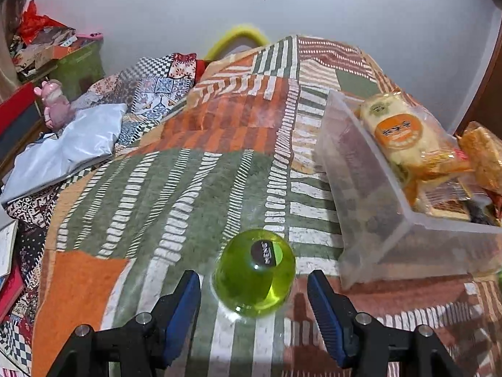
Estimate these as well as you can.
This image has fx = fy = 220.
With x increasing rightward in the image, would sorting the list [the patchwork spread, the round green jelly cup] by descending x leave it unchanged?
no

Pushing the patchwork spread over toward the round green jelly cup: left or right, camera view?
right

If this photo were placed immediately to the left of another photo, would the white plastic bag at x=69, y=154 be closer to the join than to this photo's outer edge?
no

